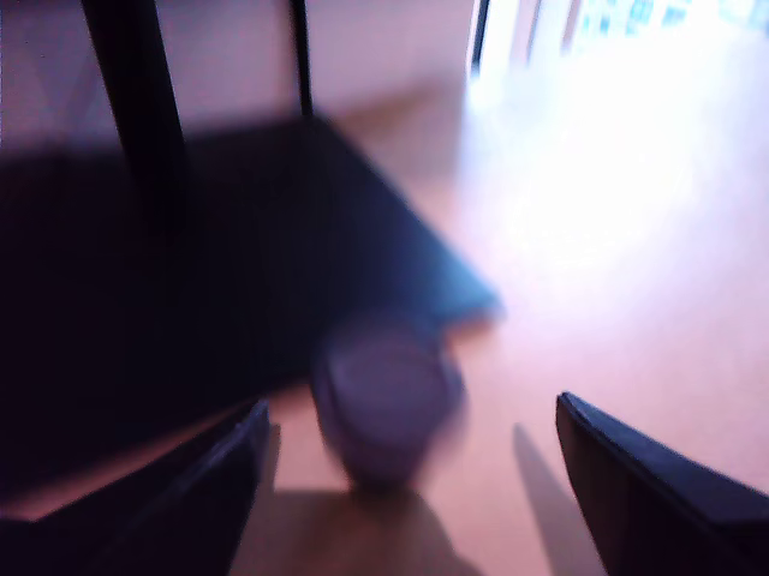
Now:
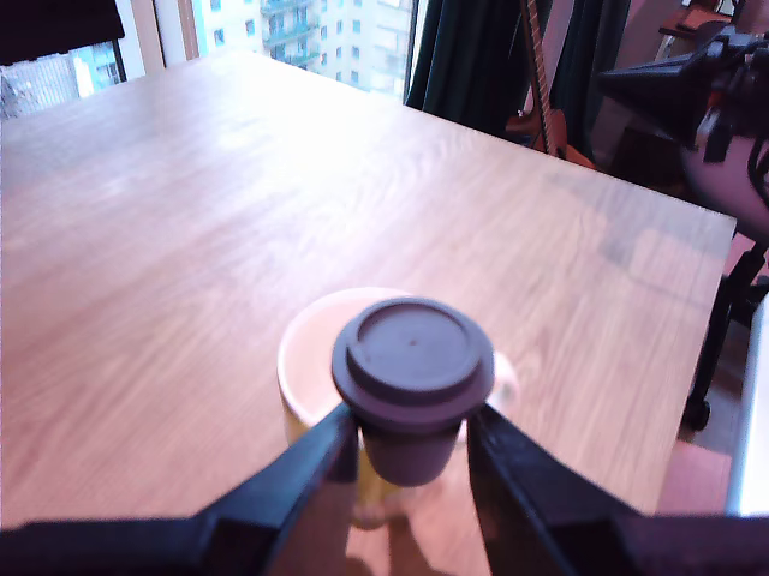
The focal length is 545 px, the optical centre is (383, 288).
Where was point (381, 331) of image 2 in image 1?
moved
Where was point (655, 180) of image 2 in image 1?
out of view
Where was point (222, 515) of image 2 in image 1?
on the gripper
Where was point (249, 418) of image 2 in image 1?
out of view
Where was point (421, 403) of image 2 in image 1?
moved
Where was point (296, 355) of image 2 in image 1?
out of view
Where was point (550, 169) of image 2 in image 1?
out of view
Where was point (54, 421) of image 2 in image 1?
out of view
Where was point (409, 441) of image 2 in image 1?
on the gripper
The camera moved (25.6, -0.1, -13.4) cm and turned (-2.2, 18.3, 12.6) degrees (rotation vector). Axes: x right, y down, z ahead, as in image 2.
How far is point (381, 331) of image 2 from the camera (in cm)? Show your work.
Same point in image 1: it moved, so can't triangulate
Estimated depth ≈ 10.5 cm
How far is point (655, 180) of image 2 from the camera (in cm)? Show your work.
Same point in image 1: out of view, so can't triangulate
Estimated depth ≈ 171.9 cm
